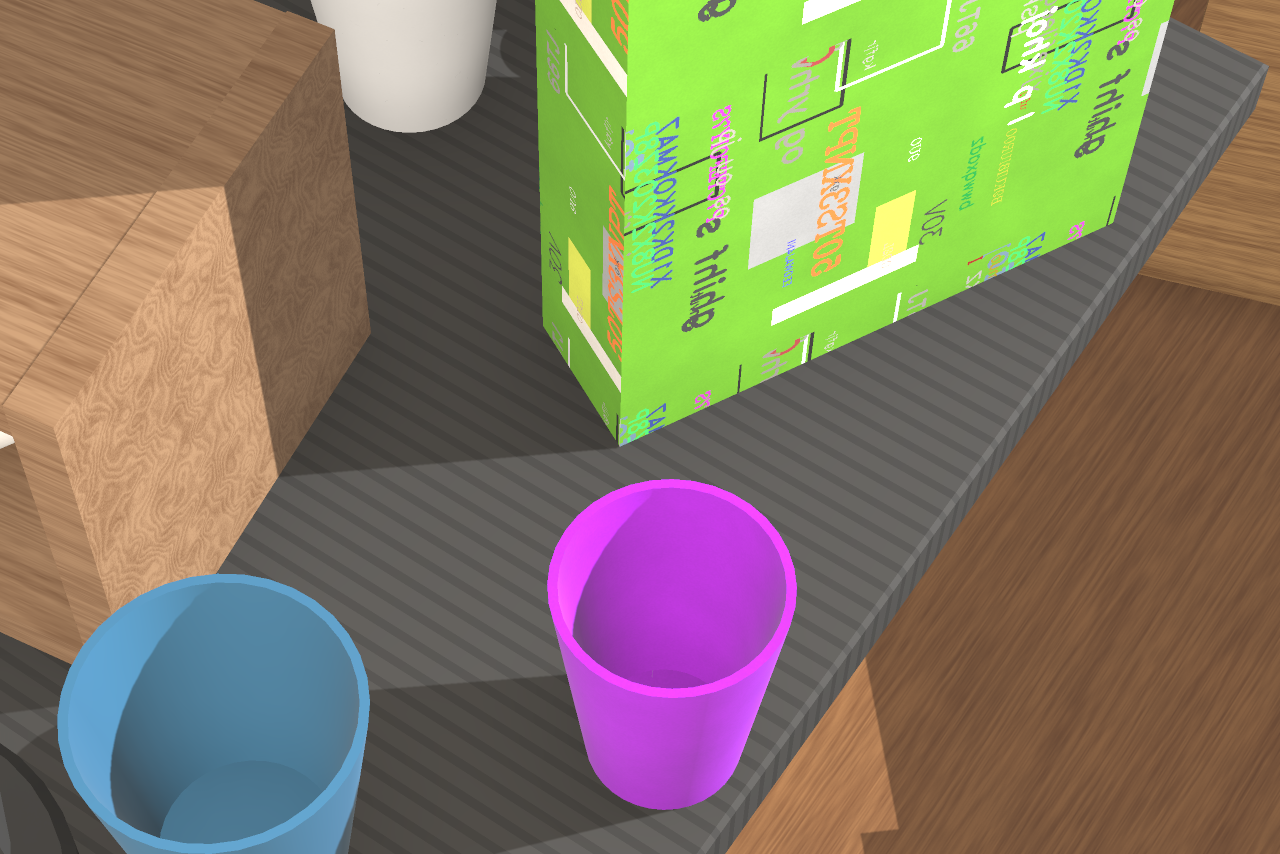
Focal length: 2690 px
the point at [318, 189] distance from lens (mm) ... 865
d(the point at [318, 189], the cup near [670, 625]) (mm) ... 180
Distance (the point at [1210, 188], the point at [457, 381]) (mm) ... 1068
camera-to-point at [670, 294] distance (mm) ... 878
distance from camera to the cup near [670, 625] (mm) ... 871
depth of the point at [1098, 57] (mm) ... 897
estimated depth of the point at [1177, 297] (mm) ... 1999
